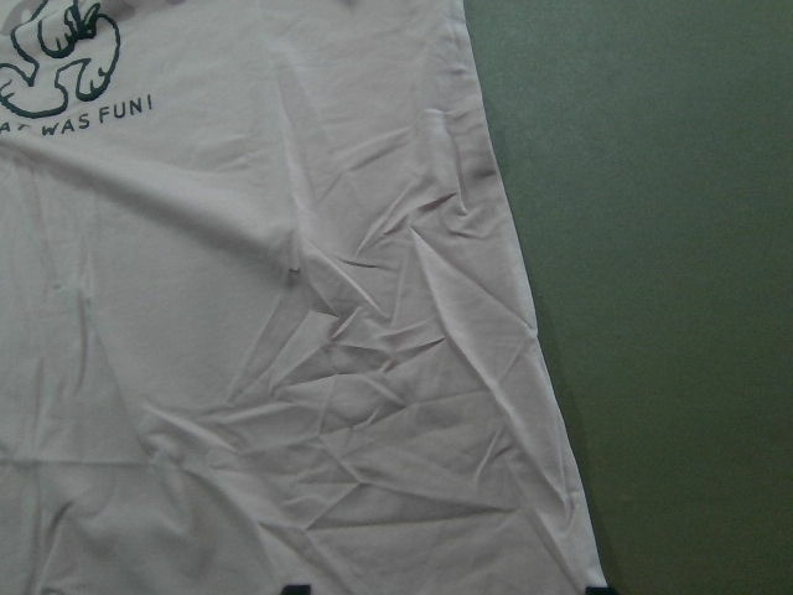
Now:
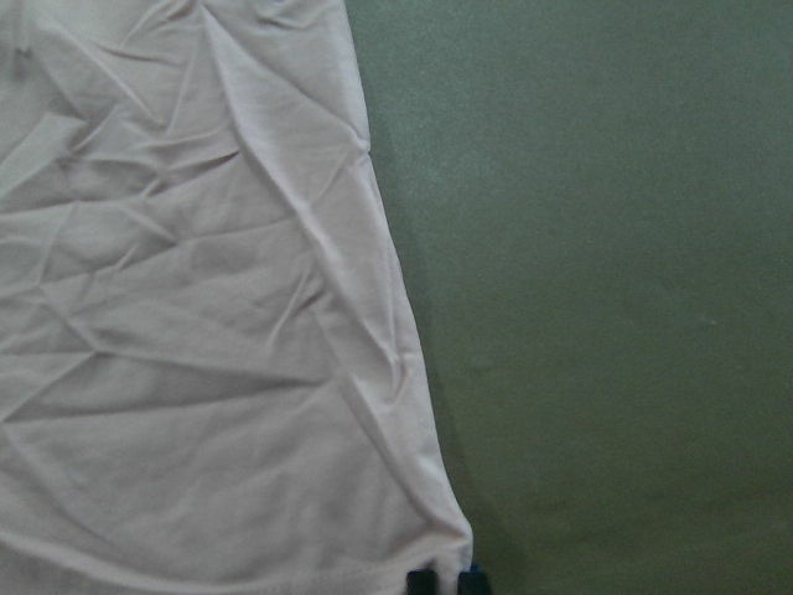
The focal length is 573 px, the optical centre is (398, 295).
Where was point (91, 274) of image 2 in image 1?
[351, 428]
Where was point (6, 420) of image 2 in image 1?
[308, 528]
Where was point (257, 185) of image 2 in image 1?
[458, 363]
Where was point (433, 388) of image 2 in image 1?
[592, 516]
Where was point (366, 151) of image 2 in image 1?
[535, 338]
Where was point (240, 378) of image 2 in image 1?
[457, 505]
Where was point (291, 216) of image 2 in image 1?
[485, 390]
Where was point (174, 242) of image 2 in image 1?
[404, 405]
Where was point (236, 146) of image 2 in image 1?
[441, 335]
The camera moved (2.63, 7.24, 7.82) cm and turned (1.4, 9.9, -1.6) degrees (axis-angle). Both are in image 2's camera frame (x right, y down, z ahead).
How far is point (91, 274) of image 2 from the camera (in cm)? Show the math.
Same point in image 1: (351, 428)
Lens distortion: small
Corrected for the turn = (351, 428) rotated by (-1.4, -9.9, 1.6) degrees = (244, 444)
Parallax in y = 444 - 274 = 170 px
Pixels from centre = 444 - 295 = 149 px
Depth = (focal length * move down - pixels from centre * move ahead) / parallax = (573 * 7.24 - 149 * 7.82) / 170 = (4148.52 - 1165.18) / 170 = 2983.34 / 170 = 17.5 cm
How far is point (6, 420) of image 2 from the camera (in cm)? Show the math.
Same point in image 1: (308, 528)
Lens distortion: small
Corrected for the turn = (308, 528) rotated by (-1.4, -9.9, 1.6) degrees = (194, 551)
Parallax in x = 194 - 6 = 188 px
Pixels from centre = 194 - 398 = -204 px
Depth = (focal length * move right - pixels from centre * move ahead) / parallax = (573 * 2.63 - (-204) * 7.82) / 188 = (1506.99 - (-1595.28)) / 188 = 3102.27 / 188 = 16.5 cm
